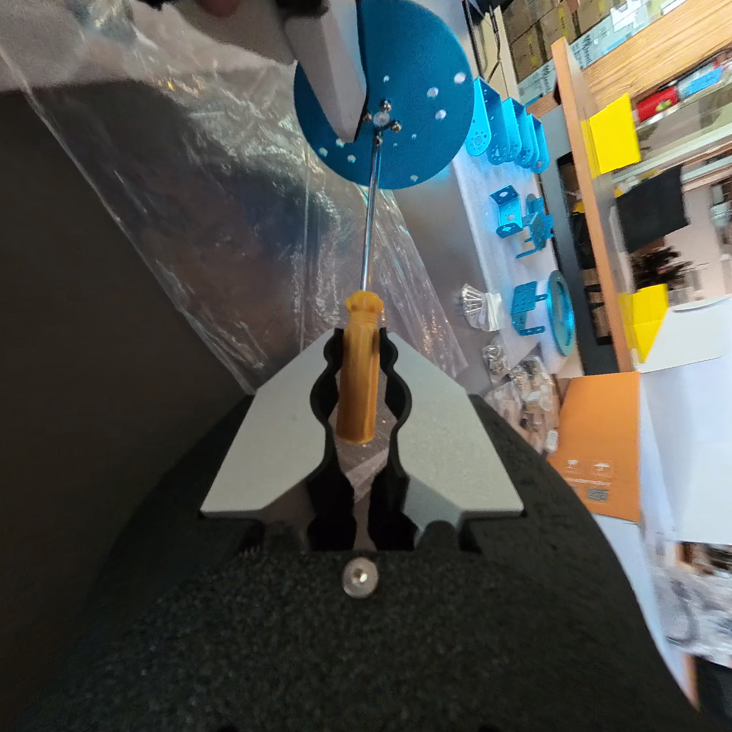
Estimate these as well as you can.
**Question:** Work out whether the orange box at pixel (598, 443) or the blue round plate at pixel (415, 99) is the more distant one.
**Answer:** the orange box

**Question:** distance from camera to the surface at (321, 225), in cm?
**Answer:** 17.5 cm

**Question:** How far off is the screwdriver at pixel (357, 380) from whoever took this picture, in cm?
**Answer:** 13.2 cm

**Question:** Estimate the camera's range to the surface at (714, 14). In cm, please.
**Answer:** 144.9 cm

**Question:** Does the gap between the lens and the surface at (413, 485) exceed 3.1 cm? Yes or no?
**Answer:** yes

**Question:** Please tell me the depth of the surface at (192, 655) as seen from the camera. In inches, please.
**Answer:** 1.6 in

